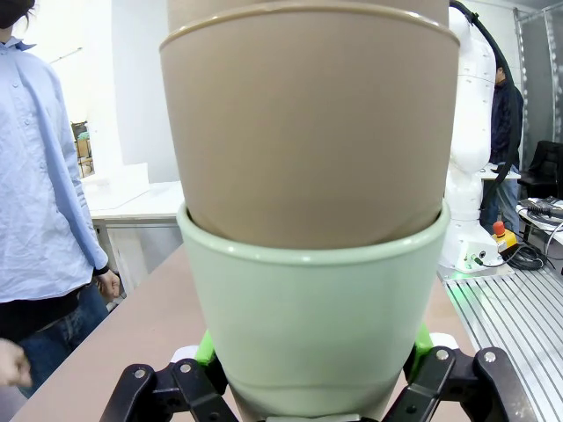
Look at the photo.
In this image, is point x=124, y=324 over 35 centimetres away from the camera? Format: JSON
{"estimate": true}
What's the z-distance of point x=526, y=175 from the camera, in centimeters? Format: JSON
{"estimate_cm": 226.4}
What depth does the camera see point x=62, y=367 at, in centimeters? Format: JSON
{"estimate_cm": 36.7}
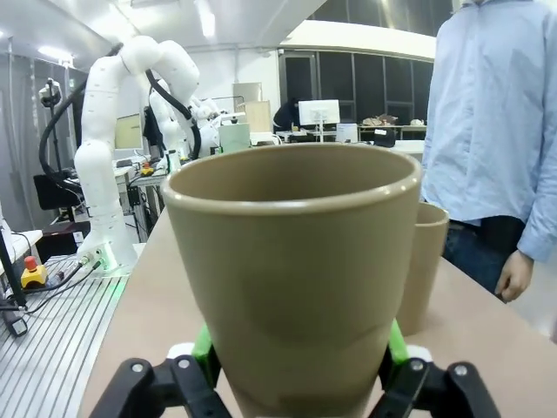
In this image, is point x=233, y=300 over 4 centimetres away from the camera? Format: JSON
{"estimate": true}
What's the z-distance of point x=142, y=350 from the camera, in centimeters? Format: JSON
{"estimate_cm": 37.2}
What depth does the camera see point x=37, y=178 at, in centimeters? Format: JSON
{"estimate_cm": 221.2}
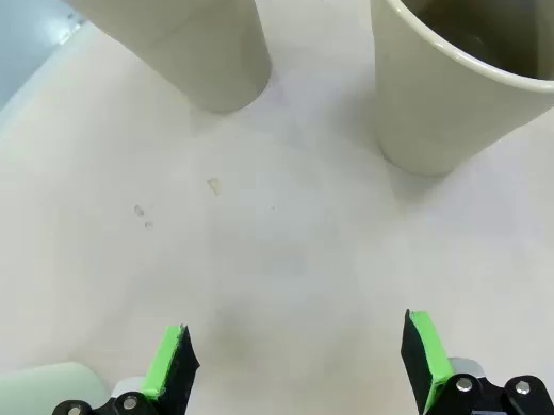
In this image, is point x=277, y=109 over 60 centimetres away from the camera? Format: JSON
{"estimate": false}
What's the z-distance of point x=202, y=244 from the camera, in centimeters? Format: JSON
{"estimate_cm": 25.9}
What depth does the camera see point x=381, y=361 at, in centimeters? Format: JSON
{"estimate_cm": 22.9}
